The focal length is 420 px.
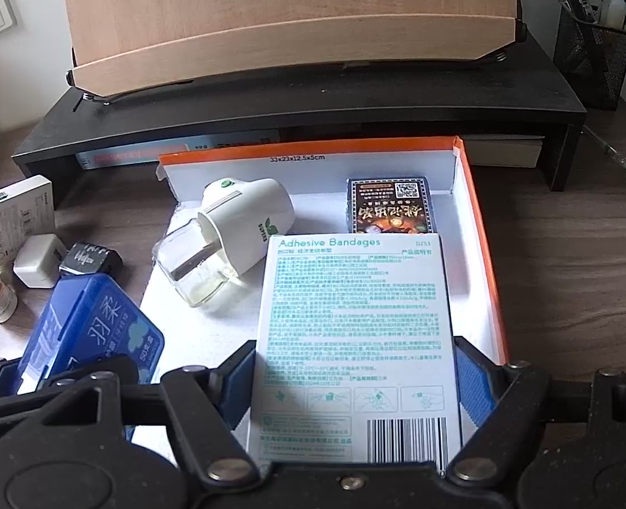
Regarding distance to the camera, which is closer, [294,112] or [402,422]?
[402,422]

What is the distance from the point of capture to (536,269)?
250 millimetres

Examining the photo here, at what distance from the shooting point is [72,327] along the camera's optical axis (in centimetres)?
15.0

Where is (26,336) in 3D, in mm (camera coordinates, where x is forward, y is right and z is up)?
(282, -236, -67)

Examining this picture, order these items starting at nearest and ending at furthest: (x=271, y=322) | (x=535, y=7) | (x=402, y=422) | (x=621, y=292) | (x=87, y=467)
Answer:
(x=87, y=467) < (x=402, y=422) < (x=271, y=322) < (x=621, y=292) < (x=535, y=7)

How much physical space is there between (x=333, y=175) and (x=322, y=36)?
10.5 cm

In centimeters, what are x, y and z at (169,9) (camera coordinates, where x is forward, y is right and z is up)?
(29.0, -12.3, 19.9)

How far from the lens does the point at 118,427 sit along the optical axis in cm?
7.0

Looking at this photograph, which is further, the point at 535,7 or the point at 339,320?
the point at 535,7

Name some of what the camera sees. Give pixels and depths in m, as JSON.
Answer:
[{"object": "pen holder", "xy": [595, 53], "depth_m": 0.312}, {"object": "blue case", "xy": [90, 336], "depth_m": 0.157}, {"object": "orange-rimmed box", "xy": [480, 246], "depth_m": 0.212}]

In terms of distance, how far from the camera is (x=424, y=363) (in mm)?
120

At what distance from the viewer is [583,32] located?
0.30 m

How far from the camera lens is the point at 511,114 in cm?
24.6

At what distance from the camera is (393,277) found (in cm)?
13.8

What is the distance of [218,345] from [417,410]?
16.4 centimetres

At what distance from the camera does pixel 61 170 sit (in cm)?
37.8

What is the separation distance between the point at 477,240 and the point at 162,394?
182mm

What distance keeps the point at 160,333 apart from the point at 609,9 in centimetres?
44.3
